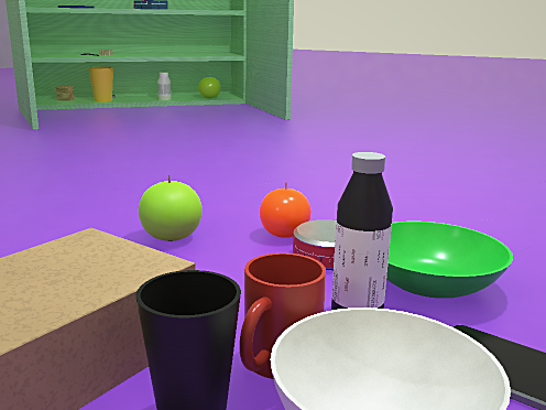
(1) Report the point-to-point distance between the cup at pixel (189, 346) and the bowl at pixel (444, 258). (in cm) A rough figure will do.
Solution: 40
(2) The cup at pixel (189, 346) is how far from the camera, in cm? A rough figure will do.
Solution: 37
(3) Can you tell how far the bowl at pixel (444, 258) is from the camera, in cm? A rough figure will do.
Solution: 68
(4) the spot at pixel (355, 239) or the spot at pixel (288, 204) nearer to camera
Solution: spot at pixel (355, 239)
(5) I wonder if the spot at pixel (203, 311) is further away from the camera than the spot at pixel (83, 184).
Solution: No
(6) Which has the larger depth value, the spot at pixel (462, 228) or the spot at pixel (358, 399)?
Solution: spot at pixel (462, 228)
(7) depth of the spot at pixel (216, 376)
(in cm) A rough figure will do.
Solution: 39
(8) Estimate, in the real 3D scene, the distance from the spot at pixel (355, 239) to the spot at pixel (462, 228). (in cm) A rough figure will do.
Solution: 21
